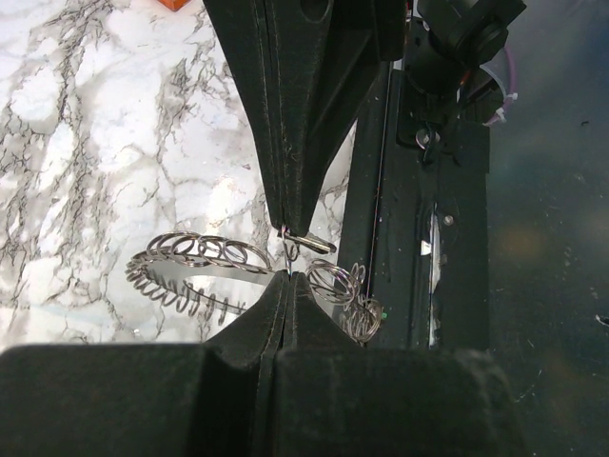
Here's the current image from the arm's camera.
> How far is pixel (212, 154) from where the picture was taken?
38.7 centimeters.
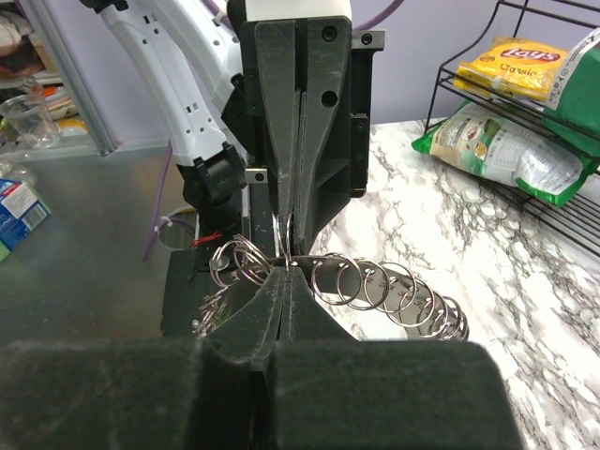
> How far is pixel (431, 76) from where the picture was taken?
76.5 centimeters.
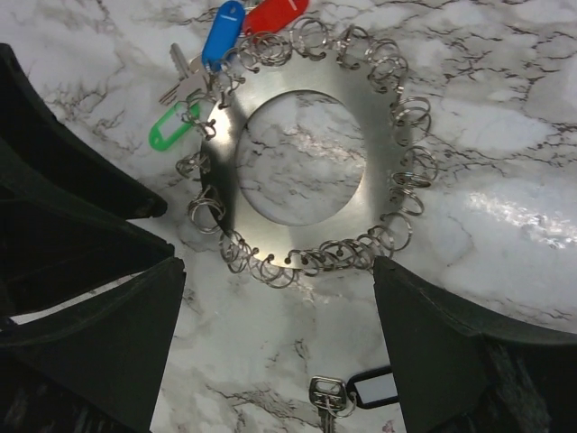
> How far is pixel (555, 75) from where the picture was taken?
18.2 centimeters.
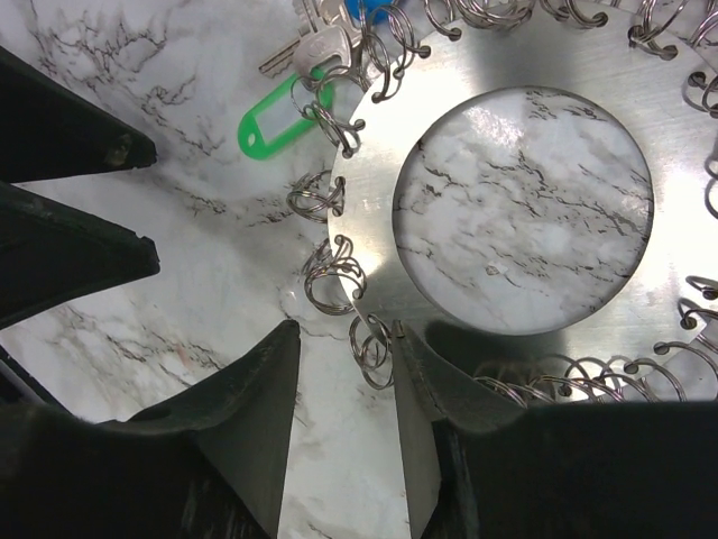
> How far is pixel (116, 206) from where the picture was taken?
22.9 centimeters.
